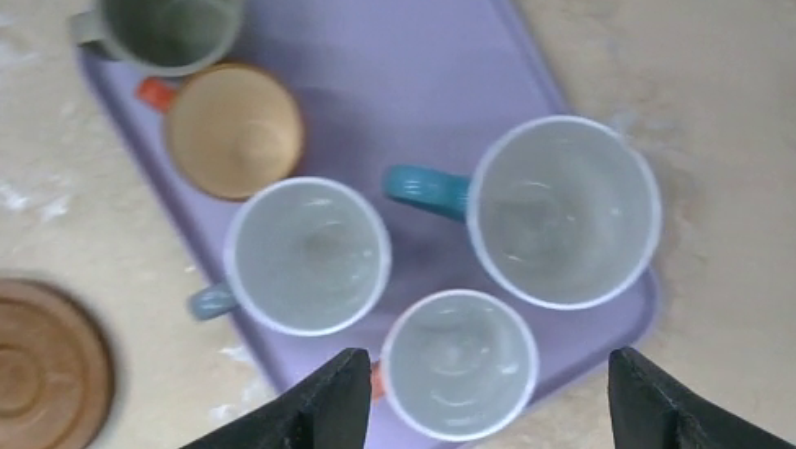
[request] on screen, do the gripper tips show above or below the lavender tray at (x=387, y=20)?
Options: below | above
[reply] below
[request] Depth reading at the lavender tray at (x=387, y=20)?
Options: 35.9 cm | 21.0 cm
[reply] 35.9 cm
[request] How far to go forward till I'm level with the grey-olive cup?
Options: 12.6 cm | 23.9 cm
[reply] 23.9 cm
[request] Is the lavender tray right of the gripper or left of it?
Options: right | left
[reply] left
